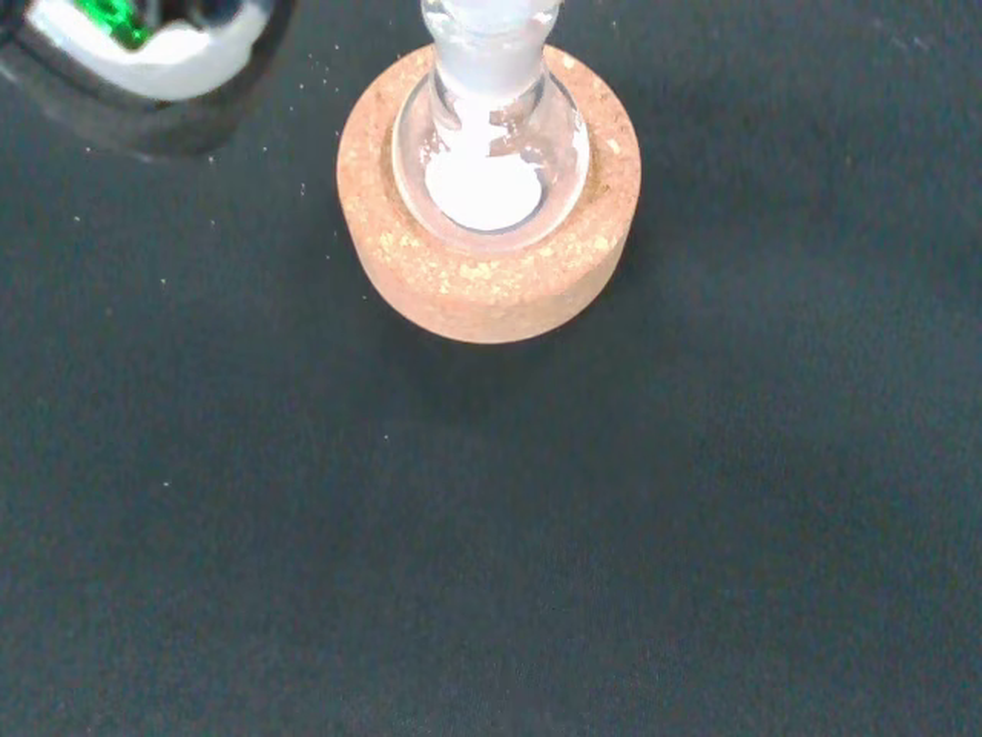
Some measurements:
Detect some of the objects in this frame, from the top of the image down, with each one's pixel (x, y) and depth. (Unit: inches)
- clear glass flask: [491, 152], 9.0 in
- round cork ring: [445, 290], 9.2 in

